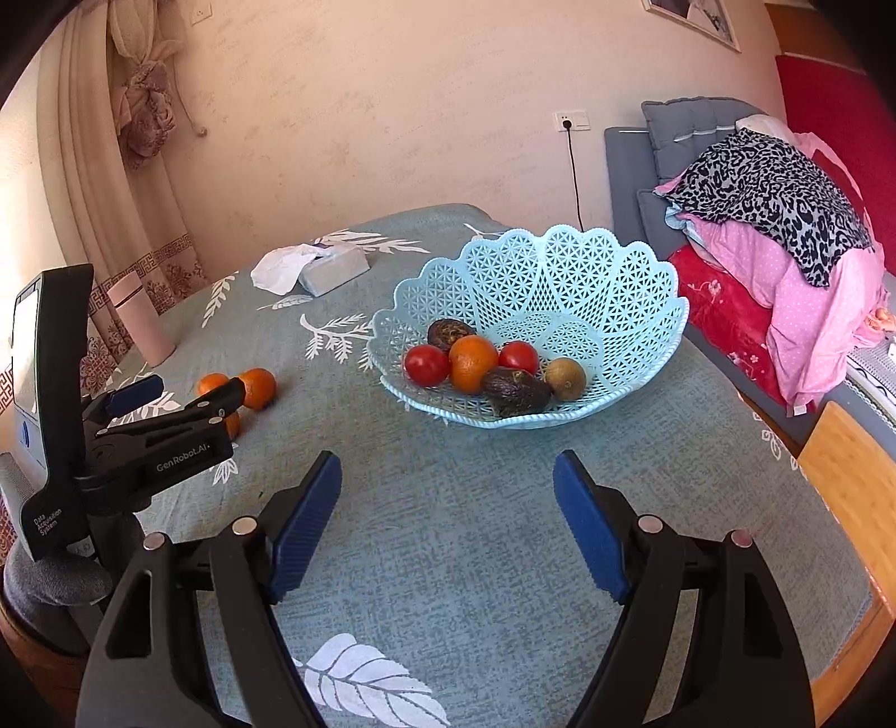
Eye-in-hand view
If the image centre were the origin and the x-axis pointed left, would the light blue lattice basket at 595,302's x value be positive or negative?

negative

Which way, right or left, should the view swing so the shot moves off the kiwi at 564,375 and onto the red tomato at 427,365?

left

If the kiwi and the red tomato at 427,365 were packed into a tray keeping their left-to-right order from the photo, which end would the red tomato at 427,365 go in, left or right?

left

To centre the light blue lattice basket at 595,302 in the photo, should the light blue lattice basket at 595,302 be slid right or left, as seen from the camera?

left

